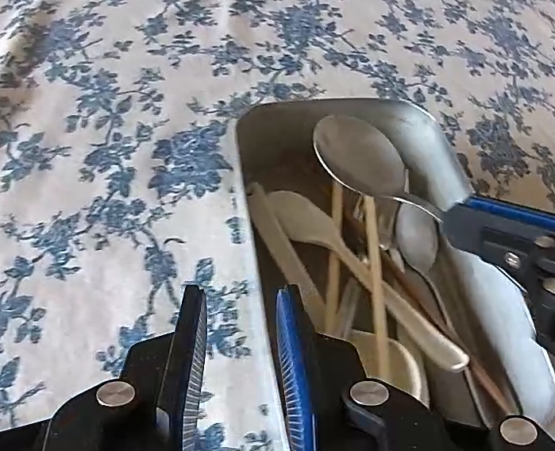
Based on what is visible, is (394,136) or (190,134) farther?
(190,134)

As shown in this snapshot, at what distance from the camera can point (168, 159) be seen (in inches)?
12.39

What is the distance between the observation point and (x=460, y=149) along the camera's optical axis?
34.6 cm

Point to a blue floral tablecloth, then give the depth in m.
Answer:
(54, 132), 0.321 m

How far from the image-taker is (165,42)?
398 millimetres

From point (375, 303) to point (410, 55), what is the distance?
27.4 cm

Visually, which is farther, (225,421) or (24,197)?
(24,197)

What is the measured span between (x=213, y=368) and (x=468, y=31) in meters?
0.424

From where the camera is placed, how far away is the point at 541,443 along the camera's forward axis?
6.8 cm

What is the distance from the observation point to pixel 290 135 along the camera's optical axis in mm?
292

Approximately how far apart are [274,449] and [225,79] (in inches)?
10.79

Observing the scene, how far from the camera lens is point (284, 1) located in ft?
1.501

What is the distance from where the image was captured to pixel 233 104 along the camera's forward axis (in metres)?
0.353

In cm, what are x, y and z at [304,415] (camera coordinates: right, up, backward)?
(0.5, -3.5, -8.4)

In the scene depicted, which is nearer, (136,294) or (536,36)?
(136,294)

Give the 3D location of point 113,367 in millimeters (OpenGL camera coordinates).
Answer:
(-81, -73, -229)

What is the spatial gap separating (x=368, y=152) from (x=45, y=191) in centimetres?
20.2

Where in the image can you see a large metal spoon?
(360, 156)

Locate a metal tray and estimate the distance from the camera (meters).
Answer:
(434,134), 0.279 meters

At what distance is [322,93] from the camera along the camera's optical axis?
371 millimetres
